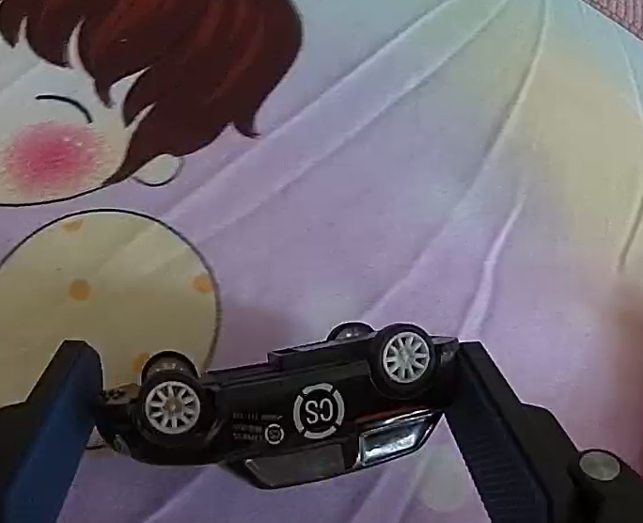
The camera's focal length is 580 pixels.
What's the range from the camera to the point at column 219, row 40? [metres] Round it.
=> I'd estimate 0.18 m.
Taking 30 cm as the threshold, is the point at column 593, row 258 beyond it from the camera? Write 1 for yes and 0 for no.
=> 0
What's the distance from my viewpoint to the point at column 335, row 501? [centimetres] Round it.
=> Somewhere near 13 cm.
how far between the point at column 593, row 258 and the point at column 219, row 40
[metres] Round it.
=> Around 0.15 m.
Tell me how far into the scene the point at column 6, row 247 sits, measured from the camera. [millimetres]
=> 134 mm or so.
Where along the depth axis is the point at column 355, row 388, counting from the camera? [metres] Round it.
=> Around 0.10 m.
